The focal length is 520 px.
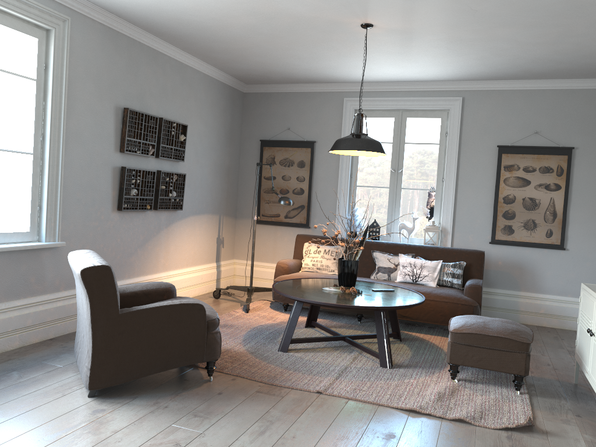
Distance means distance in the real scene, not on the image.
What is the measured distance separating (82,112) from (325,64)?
104 inches

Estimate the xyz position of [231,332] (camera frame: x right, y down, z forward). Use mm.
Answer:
(-595, 999, 4610)

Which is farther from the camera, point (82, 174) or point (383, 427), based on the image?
point (82, 174)

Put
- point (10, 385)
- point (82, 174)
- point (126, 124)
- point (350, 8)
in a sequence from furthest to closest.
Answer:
point (126, 124), point (82, 174), point (350, 8), point (10, 385)

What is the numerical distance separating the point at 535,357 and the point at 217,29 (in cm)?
407

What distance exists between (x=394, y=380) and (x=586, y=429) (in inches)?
46.7

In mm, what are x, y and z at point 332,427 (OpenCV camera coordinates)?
(191, 1144, 2849)

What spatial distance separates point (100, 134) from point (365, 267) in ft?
10.2

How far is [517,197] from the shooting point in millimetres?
5854

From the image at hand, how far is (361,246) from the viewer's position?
438cm

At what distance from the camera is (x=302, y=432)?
276 cm

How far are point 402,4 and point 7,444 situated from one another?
3.70 m

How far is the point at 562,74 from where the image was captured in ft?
17.9

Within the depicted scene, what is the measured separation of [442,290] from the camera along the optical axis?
509cm

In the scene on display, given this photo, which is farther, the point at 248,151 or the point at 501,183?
the point at 248,151

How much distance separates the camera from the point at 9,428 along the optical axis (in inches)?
102

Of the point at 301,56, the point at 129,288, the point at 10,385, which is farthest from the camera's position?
the point at 301,56

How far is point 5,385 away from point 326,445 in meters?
2.00

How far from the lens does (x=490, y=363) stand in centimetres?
356

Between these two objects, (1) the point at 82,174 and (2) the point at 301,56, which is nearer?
(1) the point at 82,174

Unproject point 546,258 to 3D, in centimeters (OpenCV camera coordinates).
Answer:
(279, 43, 580)

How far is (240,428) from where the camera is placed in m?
2.76

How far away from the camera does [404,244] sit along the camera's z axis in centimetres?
579
